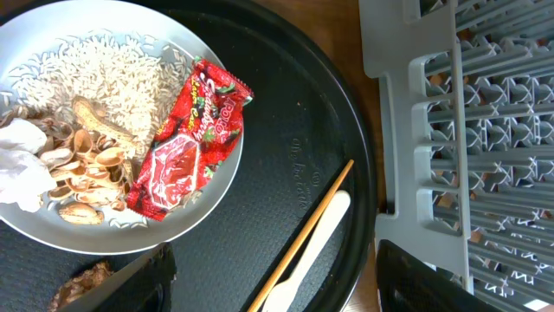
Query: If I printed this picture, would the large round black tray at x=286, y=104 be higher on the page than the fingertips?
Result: yes
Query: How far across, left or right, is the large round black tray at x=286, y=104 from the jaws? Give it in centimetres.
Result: right 0.9cm
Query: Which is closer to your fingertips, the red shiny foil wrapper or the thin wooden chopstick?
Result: the red shiny foil wrapper
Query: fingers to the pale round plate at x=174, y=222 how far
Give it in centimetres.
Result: 16.1cm
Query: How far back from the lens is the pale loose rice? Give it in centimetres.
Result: 20.6cm
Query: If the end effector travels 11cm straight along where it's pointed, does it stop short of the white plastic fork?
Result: yes
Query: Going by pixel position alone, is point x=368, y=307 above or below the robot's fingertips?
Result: below
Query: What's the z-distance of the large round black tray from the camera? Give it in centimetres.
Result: 27.5cm
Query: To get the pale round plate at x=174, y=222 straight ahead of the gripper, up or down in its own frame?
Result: down
